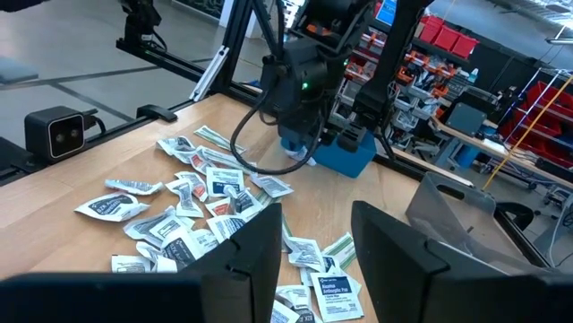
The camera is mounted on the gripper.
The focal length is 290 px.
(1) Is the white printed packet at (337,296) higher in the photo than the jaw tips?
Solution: No.
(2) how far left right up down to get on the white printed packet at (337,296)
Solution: Right by 3.9cm; down by 17.7cm.
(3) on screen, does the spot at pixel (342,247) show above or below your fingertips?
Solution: Below.
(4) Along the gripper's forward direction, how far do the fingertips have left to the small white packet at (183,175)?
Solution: Approximately 25.1cm.
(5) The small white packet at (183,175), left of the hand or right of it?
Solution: Left.
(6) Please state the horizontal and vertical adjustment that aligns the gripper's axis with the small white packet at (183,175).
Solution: Left by 14.7cm; down by 9.1cm.
